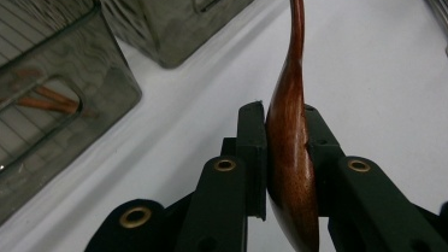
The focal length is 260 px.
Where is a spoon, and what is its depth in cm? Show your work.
Pixel: (295, 47)
Edges: (268, 109), (305, 107)
Apparent span = √((305 - 268)² + (109 - 107)²) = 37 px
True span ≈ 1.2 cm
Depth = focal length · true span / apparent span = 260 · 1.2 / 37 = 8.4 cm
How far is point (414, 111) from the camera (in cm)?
19.4
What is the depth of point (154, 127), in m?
0.18
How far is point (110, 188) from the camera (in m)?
0.15
